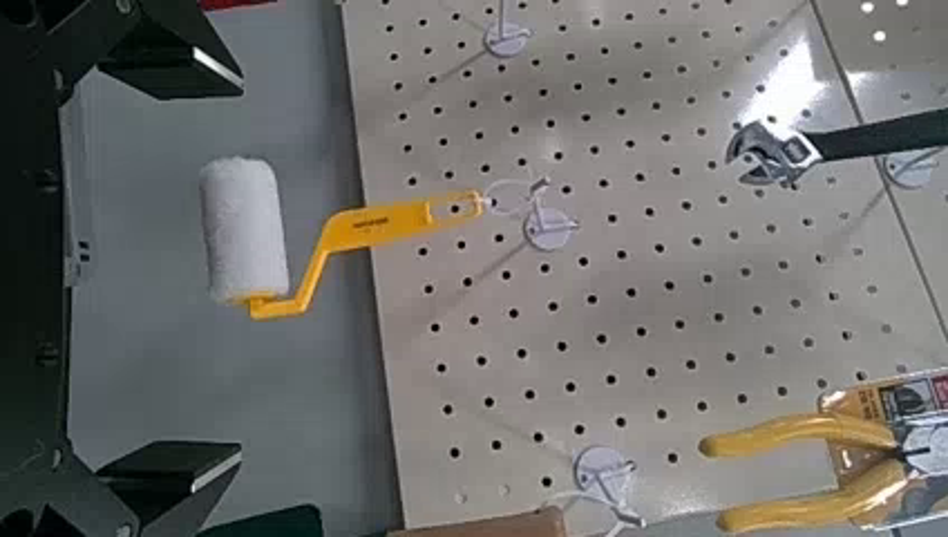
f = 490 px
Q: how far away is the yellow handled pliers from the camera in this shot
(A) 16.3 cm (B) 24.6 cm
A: (B) 24.6 cm
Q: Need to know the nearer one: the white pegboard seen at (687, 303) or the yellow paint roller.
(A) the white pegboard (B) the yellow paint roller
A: (B) the yellow paint roller
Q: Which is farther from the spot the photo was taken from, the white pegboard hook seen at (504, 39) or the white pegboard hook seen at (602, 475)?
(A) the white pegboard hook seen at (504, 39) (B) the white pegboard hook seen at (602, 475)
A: (A) the white pegboard hook seen at (504, 39)
